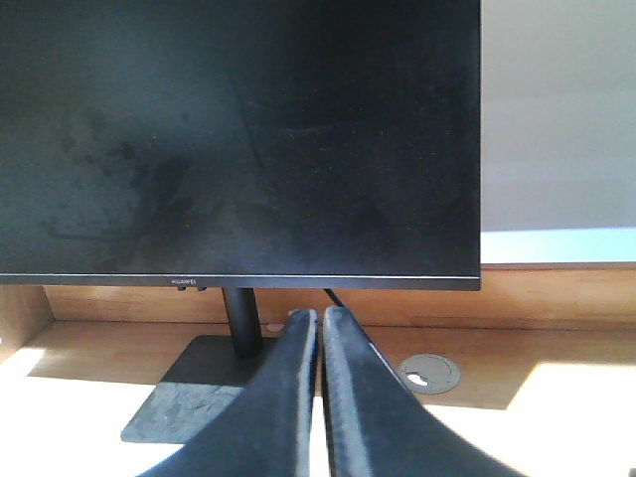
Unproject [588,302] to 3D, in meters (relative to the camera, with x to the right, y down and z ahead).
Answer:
(0.315, 0.092, 0.578)

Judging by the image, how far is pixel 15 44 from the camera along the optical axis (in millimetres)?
443

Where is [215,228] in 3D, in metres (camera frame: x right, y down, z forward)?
(-0.097, 0.004, 0.464)

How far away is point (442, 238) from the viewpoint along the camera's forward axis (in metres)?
0.417

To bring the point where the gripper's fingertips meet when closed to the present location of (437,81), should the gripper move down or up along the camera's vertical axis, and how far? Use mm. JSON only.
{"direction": "up", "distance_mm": 138}

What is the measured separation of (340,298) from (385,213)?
25.0 cm

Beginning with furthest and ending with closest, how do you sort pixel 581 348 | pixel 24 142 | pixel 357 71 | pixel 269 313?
pixel 269 313
pixel 581 348
pixel 24 142
pixel 357 71

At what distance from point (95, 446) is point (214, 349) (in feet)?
0.587

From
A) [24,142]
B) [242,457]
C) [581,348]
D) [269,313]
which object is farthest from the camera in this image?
[269,313]

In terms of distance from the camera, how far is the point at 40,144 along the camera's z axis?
47.3cm

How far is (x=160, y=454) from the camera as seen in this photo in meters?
0.467

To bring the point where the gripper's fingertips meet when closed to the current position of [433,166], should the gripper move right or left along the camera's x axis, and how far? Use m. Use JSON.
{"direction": "right", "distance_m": 0.093}

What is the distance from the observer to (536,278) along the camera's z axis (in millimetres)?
585

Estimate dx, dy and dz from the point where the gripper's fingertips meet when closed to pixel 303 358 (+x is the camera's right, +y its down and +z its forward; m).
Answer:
(-0.003, -0.005, -0.030)

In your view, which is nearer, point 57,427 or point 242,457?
point 242,457

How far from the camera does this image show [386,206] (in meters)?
0.418

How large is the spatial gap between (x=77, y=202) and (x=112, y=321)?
312 mm

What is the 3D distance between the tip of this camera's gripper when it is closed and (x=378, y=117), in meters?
0.300

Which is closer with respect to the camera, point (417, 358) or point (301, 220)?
point (301, 220)

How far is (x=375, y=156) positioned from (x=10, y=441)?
46.5 cm

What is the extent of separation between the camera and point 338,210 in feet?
1.407

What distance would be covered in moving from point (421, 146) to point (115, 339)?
0.519 metres

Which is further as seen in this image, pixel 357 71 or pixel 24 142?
pixel 24 142

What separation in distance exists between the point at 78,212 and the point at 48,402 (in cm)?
23.8

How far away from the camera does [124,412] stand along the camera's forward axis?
536 mm

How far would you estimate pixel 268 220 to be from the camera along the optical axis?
449mm

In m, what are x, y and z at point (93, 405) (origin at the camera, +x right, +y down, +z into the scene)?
(-0.249, 0.202, 0.550)
